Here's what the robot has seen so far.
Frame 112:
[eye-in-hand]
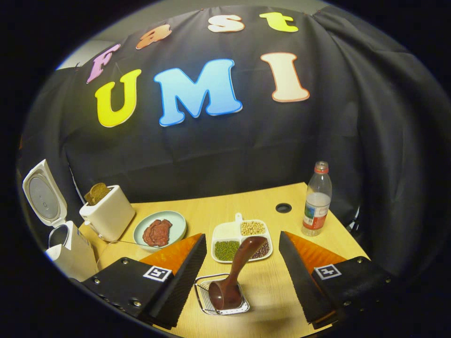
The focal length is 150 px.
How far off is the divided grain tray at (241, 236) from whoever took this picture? 37.0 centimetres
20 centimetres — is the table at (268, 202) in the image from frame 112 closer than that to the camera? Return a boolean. false
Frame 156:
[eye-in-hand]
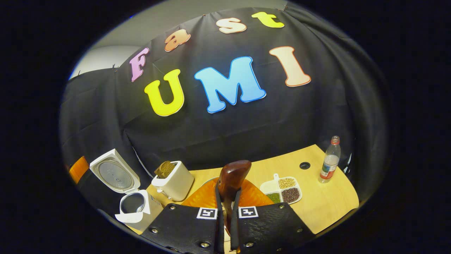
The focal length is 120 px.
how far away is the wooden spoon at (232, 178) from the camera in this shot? 9.0 centimetres
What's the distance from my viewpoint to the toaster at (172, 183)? 41.2 centimetres
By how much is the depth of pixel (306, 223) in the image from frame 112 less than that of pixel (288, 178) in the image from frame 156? 7.9 centimetres
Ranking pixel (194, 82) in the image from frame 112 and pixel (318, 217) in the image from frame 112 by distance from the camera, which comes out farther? pixel (194, 82) in the image from frame 112
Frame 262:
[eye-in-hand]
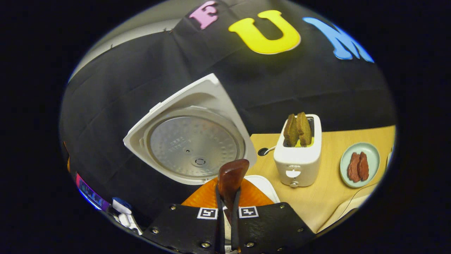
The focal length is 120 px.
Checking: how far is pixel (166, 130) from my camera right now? 16.9 centimetres
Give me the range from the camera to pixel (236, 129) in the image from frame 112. 58.6 centimetres
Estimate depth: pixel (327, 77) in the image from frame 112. 44.1 centimetres
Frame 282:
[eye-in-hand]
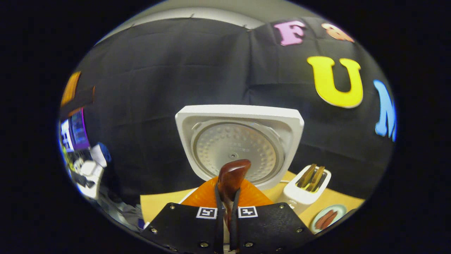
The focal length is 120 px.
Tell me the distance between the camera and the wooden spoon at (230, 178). 9.1 centimetres
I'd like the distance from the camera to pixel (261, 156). 20.6 centimetres
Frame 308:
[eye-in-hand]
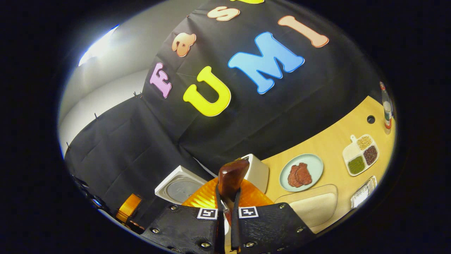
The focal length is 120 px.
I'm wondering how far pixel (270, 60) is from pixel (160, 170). 135.0 centimetres
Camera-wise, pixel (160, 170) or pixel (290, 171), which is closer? pixel (290, 171)
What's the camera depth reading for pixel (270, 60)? 43.3 centimetres
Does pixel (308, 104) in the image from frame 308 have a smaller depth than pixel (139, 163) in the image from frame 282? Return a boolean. true
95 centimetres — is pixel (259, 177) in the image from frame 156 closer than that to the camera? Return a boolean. true
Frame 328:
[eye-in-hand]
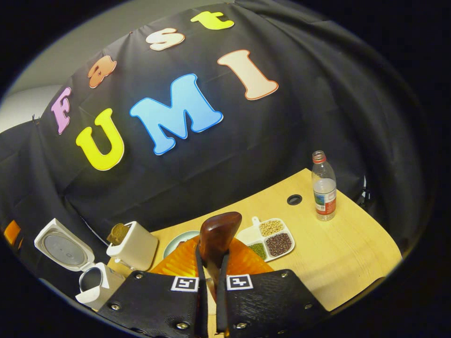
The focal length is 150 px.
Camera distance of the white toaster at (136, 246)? 41.6 centimetres
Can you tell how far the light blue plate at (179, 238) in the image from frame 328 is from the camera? 52.6 centimetres
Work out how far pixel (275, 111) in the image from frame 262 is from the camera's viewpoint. 54.7 centimetres
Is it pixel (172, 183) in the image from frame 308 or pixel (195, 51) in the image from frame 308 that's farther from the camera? pixel (195, 51) in the image from frame 308
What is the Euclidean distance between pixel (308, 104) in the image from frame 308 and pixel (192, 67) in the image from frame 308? 73.4 centimetres
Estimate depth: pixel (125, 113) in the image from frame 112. 55.8 centimetres
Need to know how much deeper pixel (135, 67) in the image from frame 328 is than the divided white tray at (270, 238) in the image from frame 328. 9.2 centimetres
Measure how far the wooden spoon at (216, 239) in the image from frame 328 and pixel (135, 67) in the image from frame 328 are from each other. 83.5 centimetres
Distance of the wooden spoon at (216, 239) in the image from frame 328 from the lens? 8.9 centimetres
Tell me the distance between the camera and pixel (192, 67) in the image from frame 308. 60.7 centimetres
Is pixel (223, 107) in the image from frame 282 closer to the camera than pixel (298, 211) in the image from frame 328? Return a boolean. true
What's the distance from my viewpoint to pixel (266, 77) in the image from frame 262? 46.8 centimetres
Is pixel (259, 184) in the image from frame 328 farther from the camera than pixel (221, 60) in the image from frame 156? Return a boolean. true
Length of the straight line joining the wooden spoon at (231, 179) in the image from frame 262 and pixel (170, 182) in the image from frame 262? 115.7 centimetres
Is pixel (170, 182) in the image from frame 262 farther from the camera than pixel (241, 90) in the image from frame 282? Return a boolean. true
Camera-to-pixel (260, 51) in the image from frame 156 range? 47.5 centimetres
